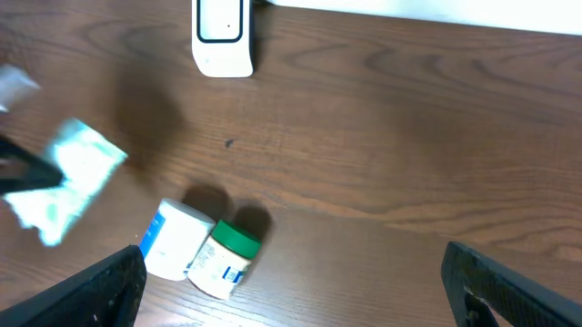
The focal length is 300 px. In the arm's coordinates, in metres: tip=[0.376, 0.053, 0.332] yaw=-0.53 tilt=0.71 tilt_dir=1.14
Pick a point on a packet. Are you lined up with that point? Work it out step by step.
Packet: at (67, 177)
Where the gripper would land if lowered straight down: (310, 253)
Gap right in the image ≈ -0.279 m
Gap up in the image ≈ 0.084 m
Image right, in the arm's axes = (cos(yaw), sin(yaw)) = (cos(-0.53), sin(-0.53)) = (0.863, -0.506)
Image up, in the arm's axes = (-sin(yaw), cos(yaw)) = (0.506, 0.863)
Move = gap right × image right + gap up × image up = -0.279 × (0.863, -0.506) + 0.084 × (0.506, 0.863) = (-0.198, 0.214) m
New position = tip + move = (0.376, 0.053) + (-0.198, 0.214) = (0.178, 0.267) m
Distance to move = √((-0.198)² + 0.214²) = 0.292 m
Lined up (within 0.02 m)? 0.292 ≥ 0.02, so no
